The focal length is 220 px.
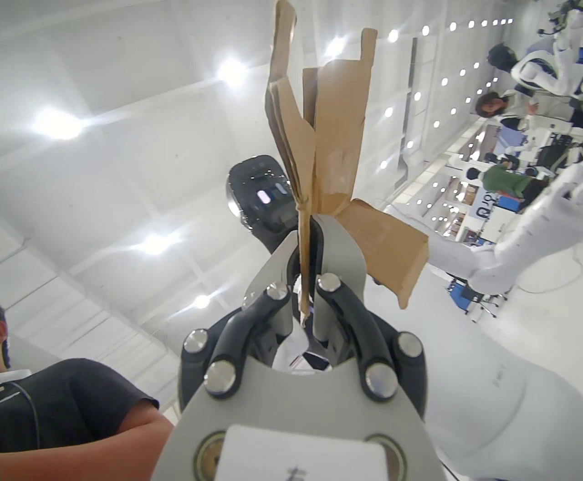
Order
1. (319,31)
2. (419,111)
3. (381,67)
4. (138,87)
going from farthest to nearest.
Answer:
(419,111), (381,67), (319,31), (138,87)

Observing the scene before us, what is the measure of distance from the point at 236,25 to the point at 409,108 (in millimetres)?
4423

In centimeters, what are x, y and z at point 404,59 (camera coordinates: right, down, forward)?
(238.8, -386.4, 477.5)

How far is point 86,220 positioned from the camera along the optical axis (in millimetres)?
3903

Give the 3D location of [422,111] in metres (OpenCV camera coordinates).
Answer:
(3.331, -3.186, 5.744)

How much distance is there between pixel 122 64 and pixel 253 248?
14.715 feet

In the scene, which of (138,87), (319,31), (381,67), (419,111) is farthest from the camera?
(419,111)

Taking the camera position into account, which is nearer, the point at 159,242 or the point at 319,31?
the point at 319,31

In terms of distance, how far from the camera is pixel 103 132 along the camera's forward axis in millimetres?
3509

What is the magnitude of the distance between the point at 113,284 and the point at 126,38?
4.578 m

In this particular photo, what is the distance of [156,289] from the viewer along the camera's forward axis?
5.038m

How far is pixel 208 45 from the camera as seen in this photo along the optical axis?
3.611 meters

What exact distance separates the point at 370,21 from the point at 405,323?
5.750 meters

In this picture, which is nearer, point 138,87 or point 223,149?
point 138,87

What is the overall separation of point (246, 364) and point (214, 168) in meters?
5.067

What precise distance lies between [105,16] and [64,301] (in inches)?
195.22

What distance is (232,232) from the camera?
214.80 inches

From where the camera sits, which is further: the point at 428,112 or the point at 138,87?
the point at 428,112

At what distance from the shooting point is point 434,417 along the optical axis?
1.040ft

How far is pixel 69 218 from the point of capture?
3757 mm

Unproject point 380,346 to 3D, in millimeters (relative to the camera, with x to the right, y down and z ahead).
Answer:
(25, 34, 65)

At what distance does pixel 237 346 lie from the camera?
0.066 m

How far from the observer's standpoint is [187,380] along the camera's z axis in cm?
6.2
